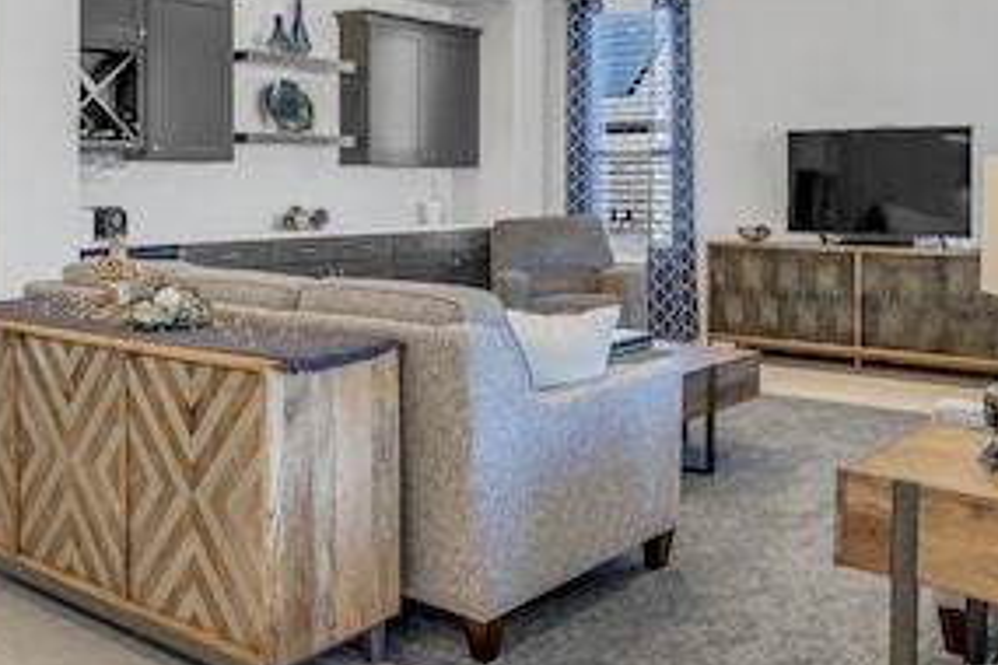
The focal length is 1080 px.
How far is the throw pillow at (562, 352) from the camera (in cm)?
302.5
